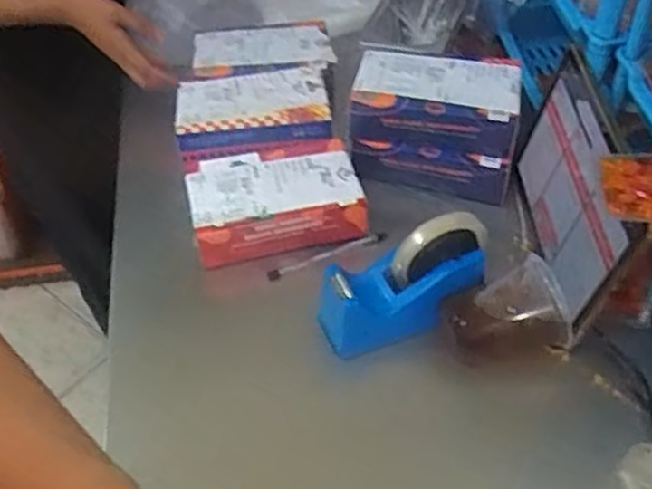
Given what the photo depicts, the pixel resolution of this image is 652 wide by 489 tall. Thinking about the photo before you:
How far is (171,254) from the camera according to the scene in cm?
77.1

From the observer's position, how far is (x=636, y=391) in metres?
0.627

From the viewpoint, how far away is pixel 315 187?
0.720 metres

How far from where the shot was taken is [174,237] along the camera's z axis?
2.610 ft

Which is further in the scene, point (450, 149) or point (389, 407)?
point (450, 149)

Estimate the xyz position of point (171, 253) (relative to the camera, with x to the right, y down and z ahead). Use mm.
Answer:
(-172, 10, 773)

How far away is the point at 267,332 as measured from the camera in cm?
71.4

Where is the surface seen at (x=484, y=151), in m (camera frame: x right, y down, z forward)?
(0.170, -0.099, 0.739)

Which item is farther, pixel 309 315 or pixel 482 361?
pixel 309 315

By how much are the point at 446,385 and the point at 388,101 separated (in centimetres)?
29.5

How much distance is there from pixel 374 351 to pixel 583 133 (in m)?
0.289

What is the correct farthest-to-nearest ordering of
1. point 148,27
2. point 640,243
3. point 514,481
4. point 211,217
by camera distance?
point 148,27
point 211,217
point 514,481
point 640,243

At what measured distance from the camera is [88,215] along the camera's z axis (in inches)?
41.23

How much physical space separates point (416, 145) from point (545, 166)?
137 millimetres

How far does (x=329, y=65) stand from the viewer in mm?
867

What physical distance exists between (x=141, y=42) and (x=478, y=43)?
445 mm

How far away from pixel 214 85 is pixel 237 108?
49 millimetres

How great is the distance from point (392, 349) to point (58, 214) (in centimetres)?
66.9

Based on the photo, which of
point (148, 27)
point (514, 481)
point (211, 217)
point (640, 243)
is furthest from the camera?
point (148, 27)

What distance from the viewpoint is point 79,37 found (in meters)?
0.839

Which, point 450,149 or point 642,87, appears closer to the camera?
point 642,87

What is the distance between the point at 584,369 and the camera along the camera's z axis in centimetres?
64.6

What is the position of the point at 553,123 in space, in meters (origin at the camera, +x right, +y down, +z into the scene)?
(0.234, -0.124, 0.712)
